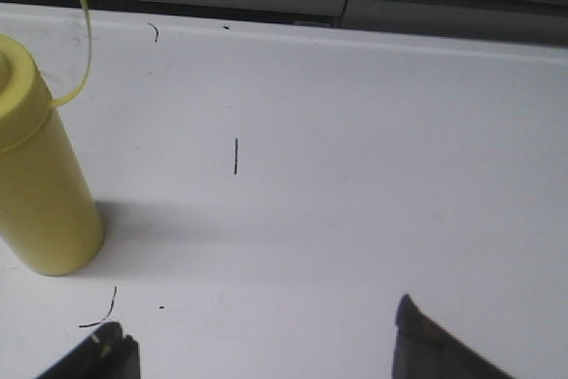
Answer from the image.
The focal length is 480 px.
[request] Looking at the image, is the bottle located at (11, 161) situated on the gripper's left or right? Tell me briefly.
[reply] Going by the photo, left.
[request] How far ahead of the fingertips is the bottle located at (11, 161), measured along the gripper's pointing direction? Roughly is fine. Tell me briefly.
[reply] About 12 centimetres.
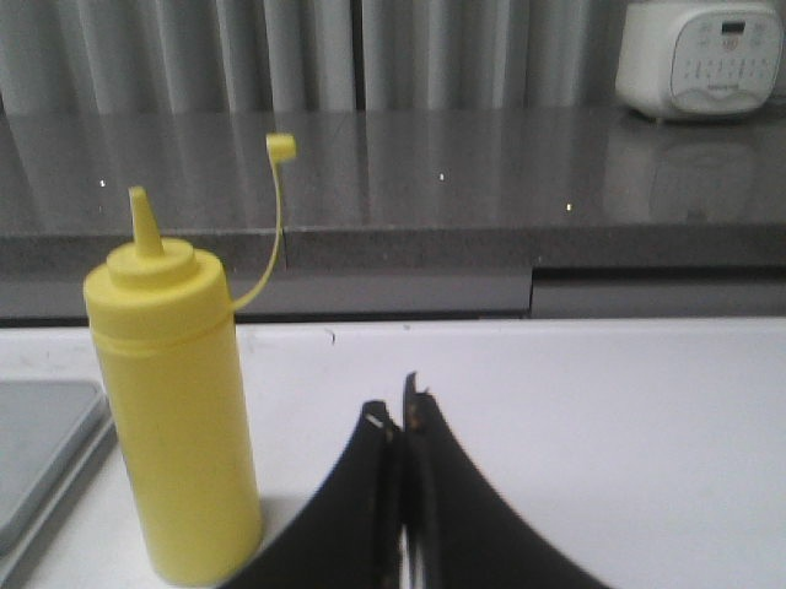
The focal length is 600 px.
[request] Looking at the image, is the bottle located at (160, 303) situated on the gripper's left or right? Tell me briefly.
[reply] Going by the photo, left.
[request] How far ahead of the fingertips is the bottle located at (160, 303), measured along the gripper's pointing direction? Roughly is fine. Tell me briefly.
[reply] About 14 centimetres.
